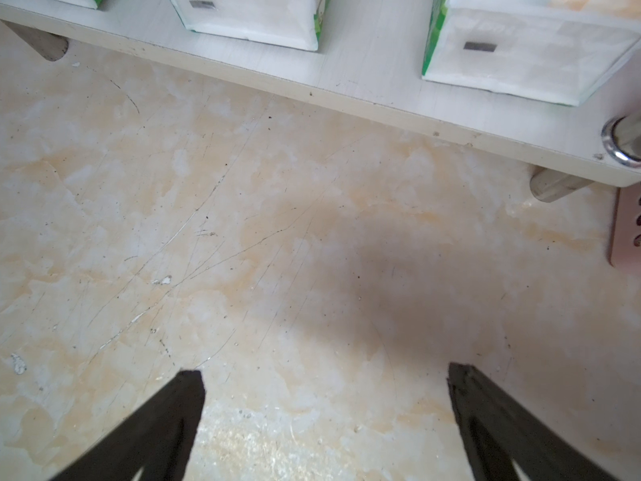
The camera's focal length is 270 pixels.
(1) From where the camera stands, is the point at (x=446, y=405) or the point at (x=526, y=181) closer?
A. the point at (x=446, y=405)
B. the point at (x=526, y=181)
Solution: A.
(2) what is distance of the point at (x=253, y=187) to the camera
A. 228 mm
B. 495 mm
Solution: A.
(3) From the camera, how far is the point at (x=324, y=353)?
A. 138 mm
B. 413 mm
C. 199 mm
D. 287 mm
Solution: C.
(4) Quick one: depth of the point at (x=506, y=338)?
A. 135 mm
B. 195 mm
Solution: B.
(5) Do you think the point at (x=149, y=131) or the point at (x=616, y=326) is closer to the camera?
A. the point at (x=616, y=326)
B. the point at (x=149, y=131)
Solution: A.
